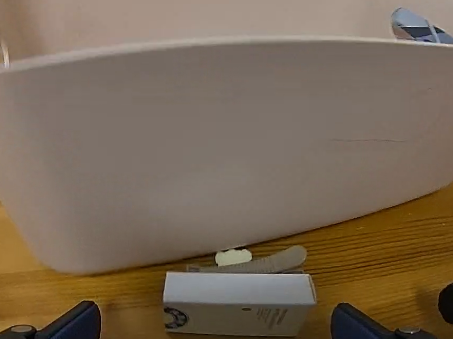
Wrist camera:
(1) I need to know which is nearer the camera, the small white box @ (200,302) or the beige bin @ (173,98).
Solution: beige bin
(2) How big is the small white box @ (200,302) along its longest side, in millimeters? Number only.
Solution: 56
